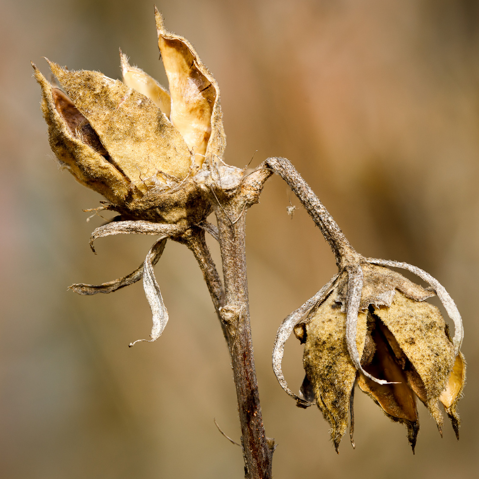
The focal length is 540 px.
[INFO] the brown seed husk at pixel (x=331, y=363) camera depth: 6.8 cm
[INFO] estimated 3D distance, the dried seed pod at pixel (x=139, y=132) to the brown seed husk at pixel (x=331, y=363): 3.9 cm
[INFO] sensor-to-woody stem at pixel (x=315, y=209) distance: 7.0 cm
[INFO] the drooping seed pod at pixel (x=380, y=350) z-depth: 7.4 cm
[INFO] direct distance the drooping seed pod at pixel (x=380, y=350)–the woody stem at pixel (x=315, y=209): 2.2 cm
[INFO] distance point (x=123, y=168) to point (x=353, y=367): 3.9 cm
